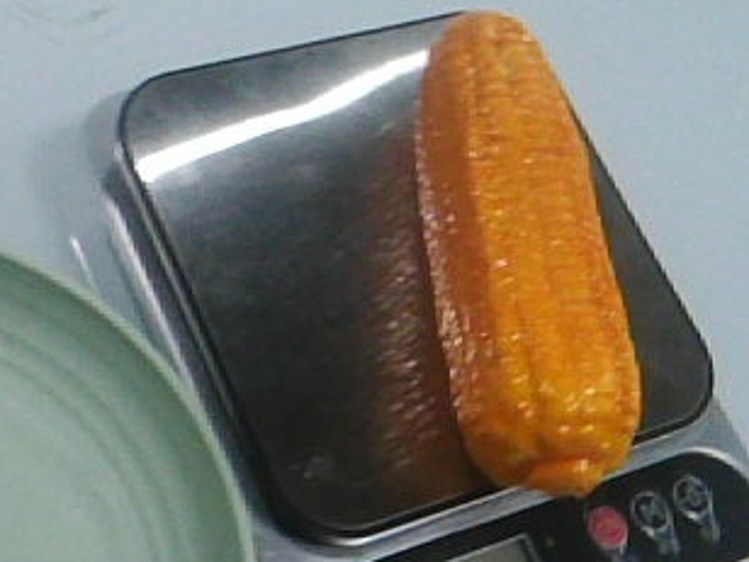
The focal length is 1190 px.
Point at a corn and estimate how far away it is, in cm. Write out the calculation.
Pixel: (528, 300)
Edges: (431, 274), (605, 237)
Apparent size = sqrt((605 - 431)^2 + (274 - 237)^2) = 178 px
True size: about 4.3 cm
Depth = focal length * true size / apparent size = 1190 * 4.3 / 178 = 28.7 cm
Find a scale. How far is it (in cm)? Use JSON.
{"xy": [258, 173], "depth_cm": 32.4}
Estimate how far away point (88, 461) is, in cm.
31.5
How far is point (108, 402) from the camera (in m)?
0.315
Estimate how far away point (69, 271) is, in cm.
34.5
